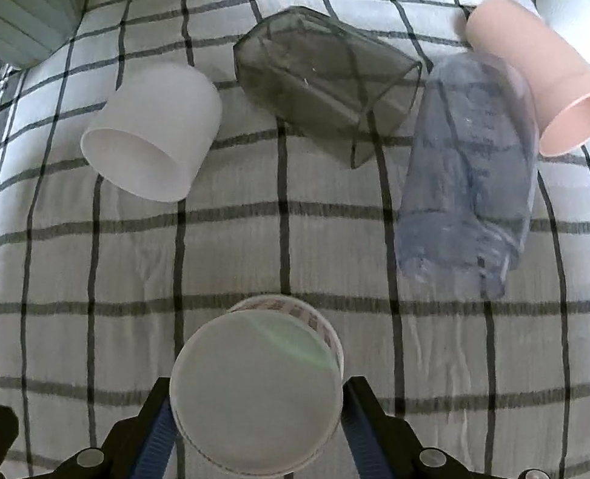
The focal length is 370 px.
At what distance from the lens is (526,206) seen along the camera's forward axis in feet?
0.511

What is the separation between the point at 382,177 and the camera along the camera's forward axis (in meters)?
0.221

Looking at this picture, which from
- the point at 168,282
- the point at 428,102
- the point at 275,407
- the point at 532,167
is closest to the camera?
the point at 275,407

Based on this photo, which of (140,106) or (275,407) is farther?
(140,106)

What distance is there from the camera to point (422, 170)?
17.1 centimetres

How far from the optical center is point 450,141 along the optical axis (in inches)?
6.48

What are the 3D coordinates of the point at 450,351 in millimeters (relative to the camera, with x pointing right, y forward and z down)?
(87, 187, 59)

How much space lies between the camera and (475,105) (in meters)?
0.167

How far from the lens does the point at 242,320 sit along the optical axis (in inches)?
3.81

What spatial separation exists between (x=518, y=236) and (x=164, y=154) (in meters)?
0.175

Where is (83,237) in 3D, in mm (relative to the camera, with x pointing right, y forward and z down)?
(-139, 221, -5)

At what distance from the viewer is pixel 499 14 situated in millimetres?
200

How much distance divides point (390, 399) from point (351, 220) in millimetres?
102

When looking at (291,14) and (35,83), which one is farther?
(35,83)

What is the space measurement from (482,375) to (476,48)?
22.7 cm

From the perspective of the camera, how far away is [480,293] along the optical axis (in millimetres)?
196

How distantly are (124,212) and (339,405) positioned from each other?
7.44 inches

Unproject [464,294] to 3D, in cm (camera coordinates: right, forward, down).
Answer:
(9.8, 19.6, 2.8)

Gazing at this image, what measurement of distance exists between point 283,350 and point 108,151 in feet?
0.525

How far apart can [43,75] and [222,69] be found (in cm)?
19.4

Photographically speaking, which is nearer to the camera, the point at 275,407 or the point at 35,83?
the point at 275,407

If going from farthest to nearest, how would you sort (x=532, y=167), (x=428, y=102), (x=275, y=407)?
(x=428, y=102) → (x=532, y=167) → (x=275, y=407)

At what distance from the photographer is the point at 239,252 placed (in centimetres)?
21.1
